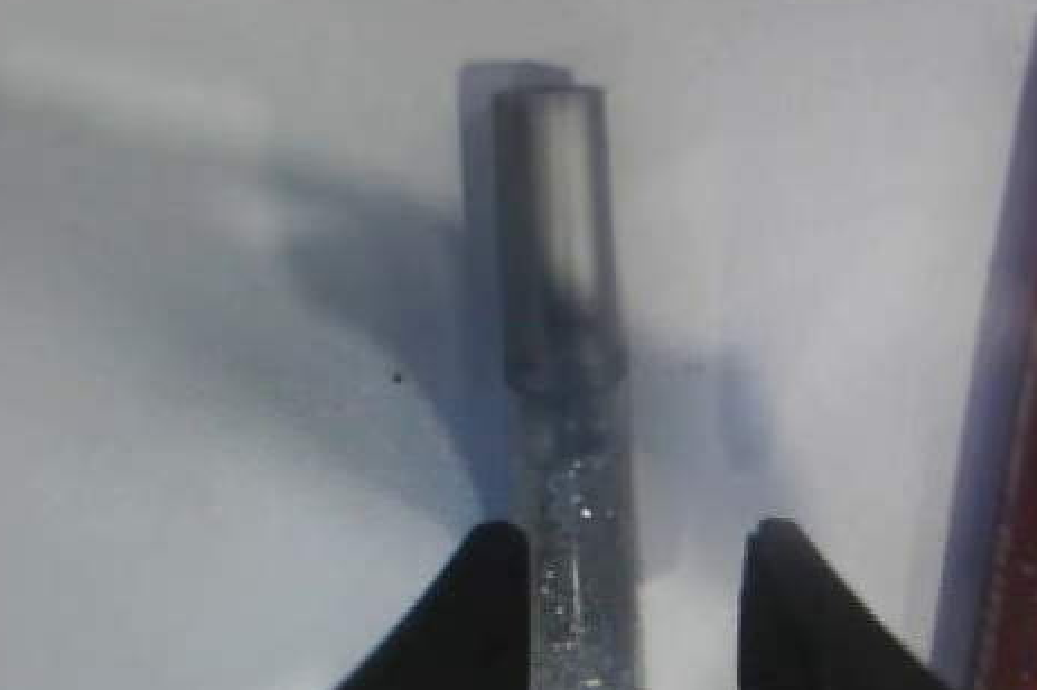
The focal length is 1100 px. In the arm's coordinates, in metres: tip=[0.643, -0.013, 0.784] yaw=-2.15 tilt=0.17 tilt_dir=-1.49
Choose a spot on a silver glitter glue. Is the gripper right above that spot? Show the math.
Silver glitter glue: at (574, 482)
Spot straight below the gripper: (626, 561)
Offset right in the image ≈ -0.006 m
Offset up in the image ≈ 0.011 m
Image right, in the arm's axes = (cos(yaw), sin(yaw)) = (cos(-2.15), sin(-2.15)) = (-0.547, -0.837)
Image up, in the arm's axes = (-sin(yaw), cos(yaw)) = (0.837, -0.547)
Move = offset right · image right + offset up · image up = -0.006 · (-0.547, -0.837) + 0.011 · (0.837, -0.547) = (0.012, -0.001) m
New position = tip + move = (0.643, -0.013) + (0.012, -0.001) = (0.655, -0.014) m
Distance to move = √(0.012² + (-0.001)²) = 0.012 m
Lined up (within 0.02 m)? 0.012 < 0.02, so yes
